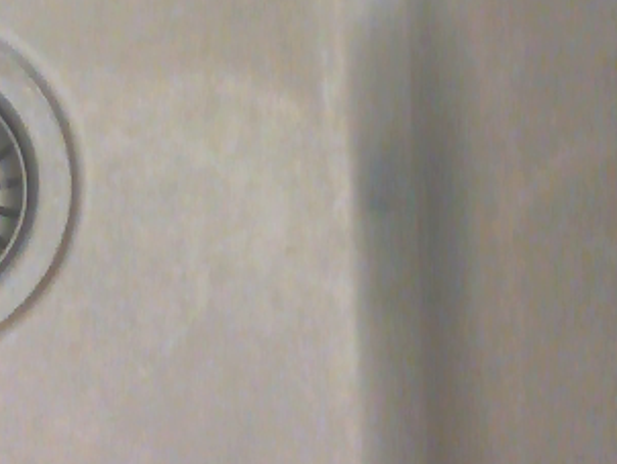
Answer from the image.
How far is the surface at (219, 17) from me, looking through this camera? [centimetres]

about 40.1 centimetres

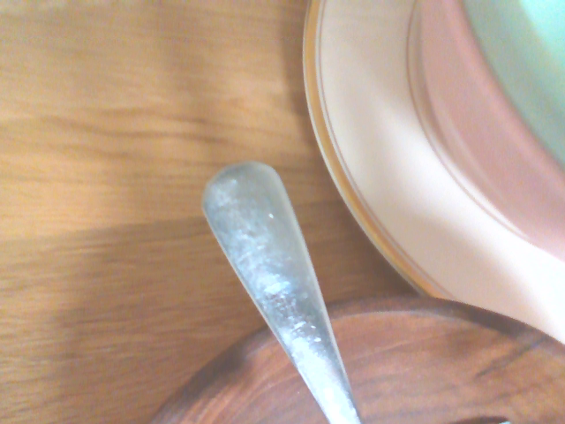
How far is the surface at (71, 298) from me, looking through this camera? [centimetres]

about 19.6 centimetres

